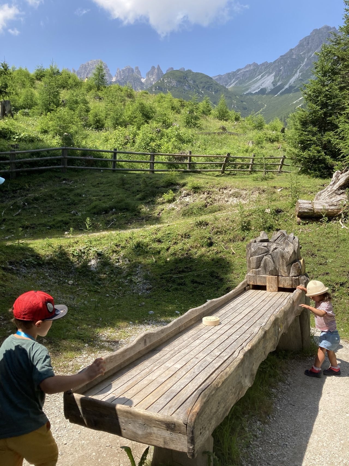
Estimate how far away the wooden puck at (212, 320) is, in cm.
439.1
